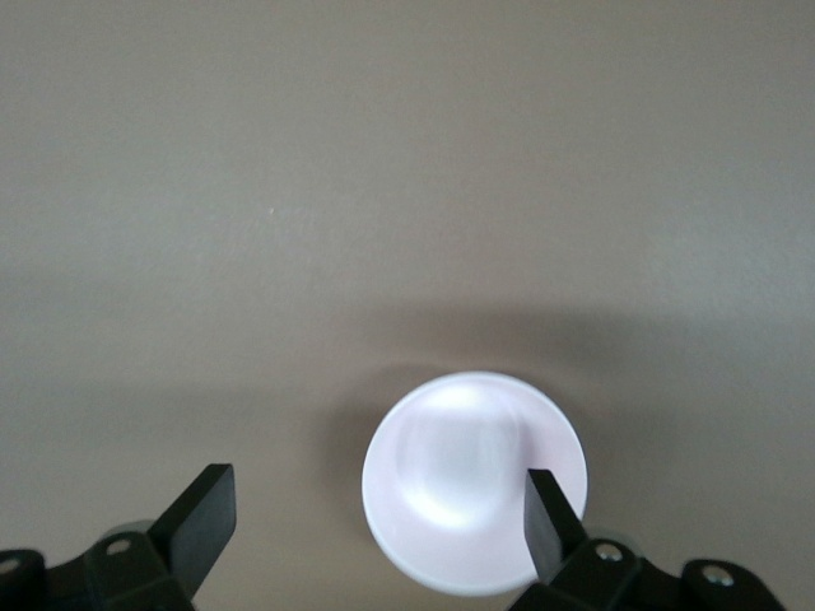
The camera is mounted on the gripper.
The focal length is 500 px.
> What depth does the camera see the pink bowl at (474,481) at?
a: 30 centimetres
b: 54 centimetres
c: 97 centimetres
a
> From the wrist camera, does the pink bowl at (474,481) show up left or right of the gripper?
a: left
b: right
b
